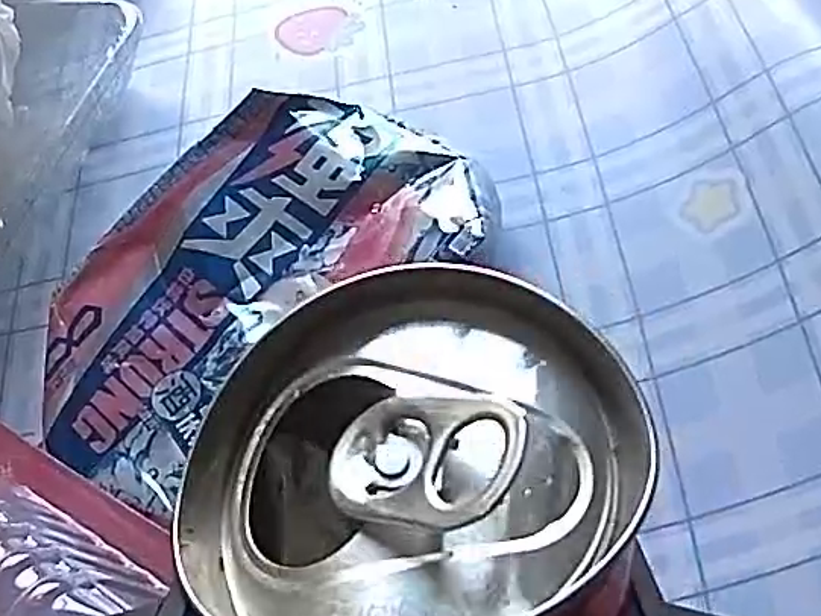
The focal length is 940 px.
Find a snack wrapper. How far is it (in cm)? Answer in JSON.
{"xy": [258, 269], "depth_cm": 22.2}
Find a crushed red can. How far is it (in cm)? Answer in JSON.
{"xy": [428, 543], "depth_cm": 9.1}
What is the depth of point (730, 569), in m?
0.175
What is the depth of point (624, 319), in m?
0.215
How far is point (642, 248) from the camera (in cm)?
22.3
